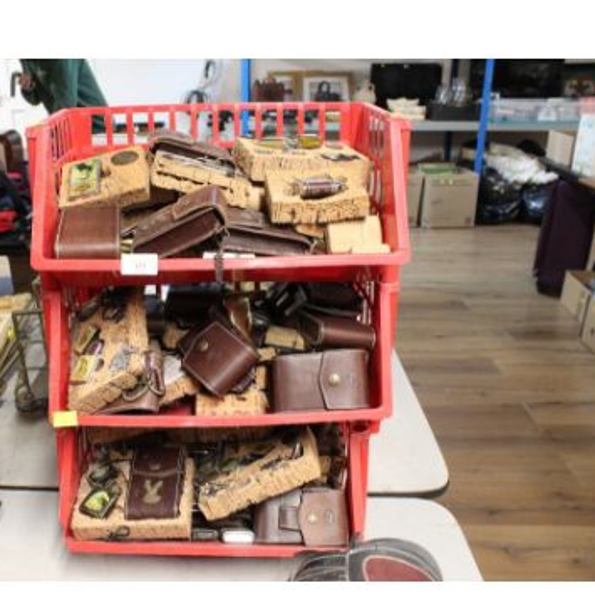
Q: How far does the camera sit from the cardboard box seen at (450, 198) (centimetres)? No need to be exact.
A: around 476 cm
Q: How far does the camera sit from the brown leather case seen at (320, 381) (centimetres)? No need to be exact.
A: around 131 cm
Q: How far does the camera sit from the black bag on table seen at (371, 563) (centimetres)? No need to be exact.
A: around 111 cm
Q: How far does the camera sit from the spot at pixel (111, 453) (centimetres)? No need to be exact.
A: around 144 cm
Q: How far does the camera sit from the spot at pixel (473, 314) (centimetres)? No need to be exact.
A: around 352 cm
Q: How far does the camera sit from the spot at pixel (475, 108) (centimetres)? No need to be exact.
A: around 474 cm
